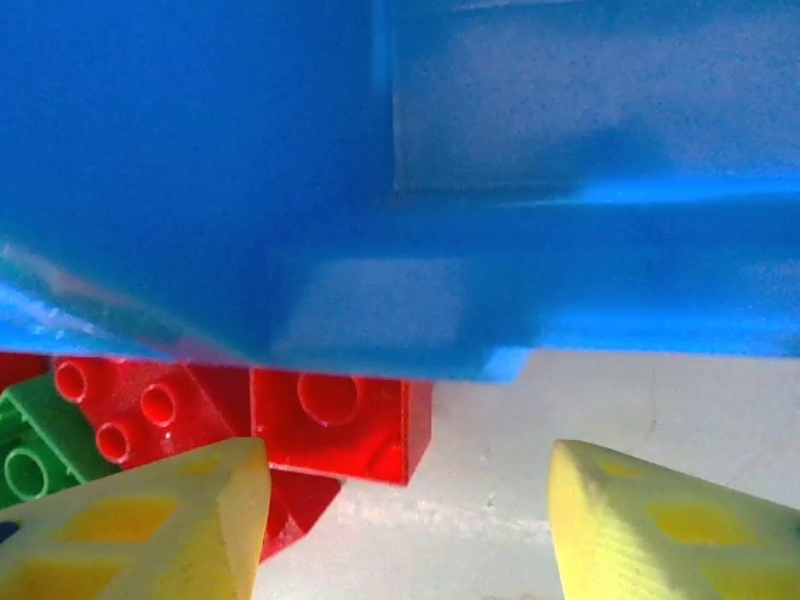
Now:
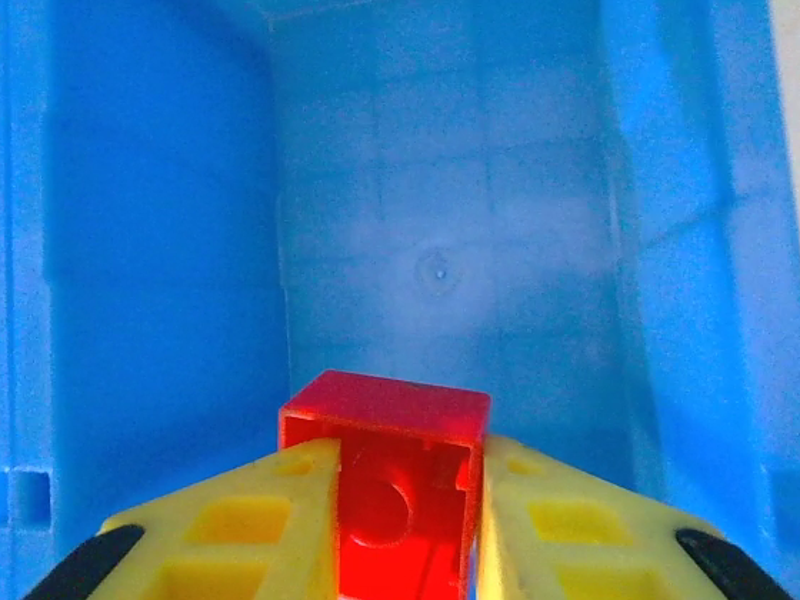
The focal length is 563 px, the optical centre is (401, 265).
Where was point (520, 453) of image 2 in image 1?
on the gripper
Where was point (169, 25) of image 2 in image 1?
out of view
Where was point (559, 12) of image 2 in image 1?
out of view
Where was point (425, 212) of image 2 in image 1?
out of view
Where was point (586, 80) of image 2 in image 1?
out of view
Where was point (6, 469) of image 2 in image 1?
out of view
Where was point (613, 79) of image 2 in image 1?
out of view
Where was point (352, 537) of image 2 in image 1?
moved
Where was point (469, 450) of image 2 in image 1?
on the gripper
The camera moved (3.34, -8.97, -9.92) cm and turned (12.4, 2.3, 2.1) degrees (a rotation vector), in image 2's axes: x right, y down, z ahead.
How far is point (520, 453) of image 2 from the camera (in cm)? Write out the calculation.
In image 1: it moves with the camera, so can't triangulate
Depth ≈ 8.5 cm
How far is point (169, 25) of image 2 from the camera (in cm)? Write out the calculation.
In image 1: out of view, so can't triangulate
Depth ≈ 16.1 cm
